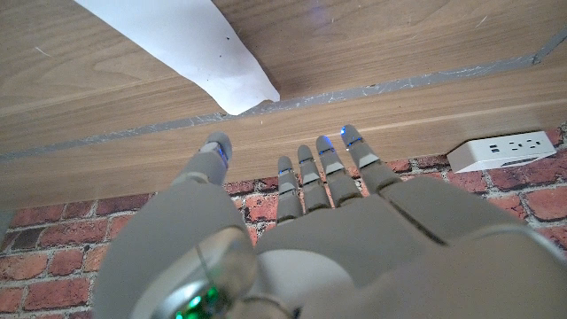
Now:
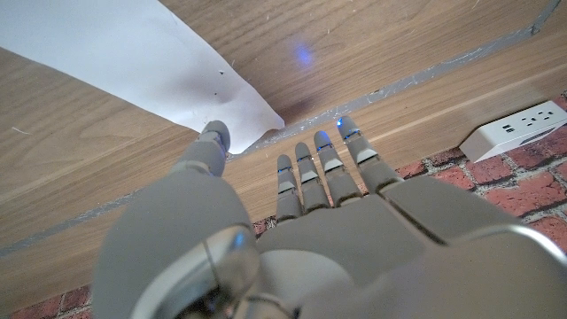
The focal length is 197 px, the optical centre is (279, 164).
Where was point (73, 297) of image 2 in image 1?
[74, 208]
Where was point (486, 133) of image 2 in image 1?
[473, 148]
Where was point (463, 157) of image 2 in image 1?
[448, 165]
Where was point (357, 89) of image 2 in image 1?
[354, 80]
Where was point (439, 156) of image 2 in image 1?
[426, 159]
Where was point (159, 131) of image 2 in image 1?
[165, 78]
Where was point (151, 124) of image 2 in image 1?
[159, 71]
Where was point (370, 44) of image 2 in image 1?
[371, 41]
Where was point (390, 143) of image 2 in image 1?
[380, 136]
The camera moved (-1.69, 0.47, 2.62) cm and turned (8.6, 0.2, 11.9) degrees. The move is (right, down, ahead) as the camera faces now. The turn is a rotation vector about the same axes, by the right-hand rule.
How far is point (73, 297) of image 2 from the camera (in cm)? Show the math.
In image 1: (74, 208)
Lens distortion: small, but non-square pixels can throw off triangulation
Depth ≈ 52.9 cm
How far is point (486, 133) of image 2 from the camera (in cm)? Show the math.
In image 1: (473, 148)
Lens distortion: small
With the camera's turn undone = (473, 148) rotated by (-8.6, -0.2, -11.9) degrees = (464, 139)
Shift in x = 464 - 486 = -22 px
Pixels from centre = 464 - 279 = 185 px
Depth = (focal length * move right - pixels from centre * move ahead) / shift = (197 * (-1.69) - 185 * 2.62) / (-22) = (-332.93 - 484.7) / (-22) = -817.63 / (-22) = 37.2 cm
